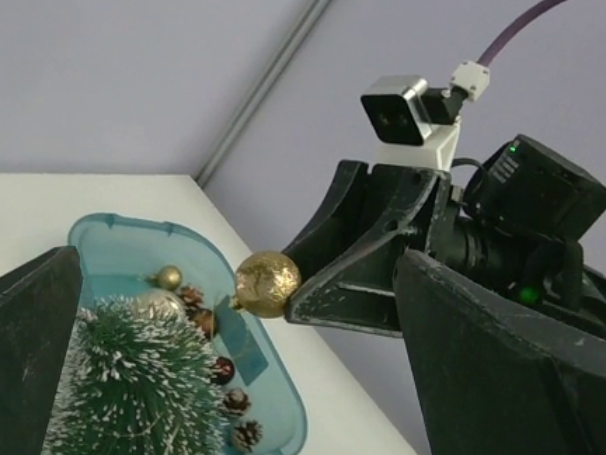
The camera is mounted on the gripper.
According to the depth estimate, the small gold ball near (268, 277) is 296 millimeters from the camera.
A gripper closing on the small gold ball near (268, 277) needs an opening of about 33 millimeters.
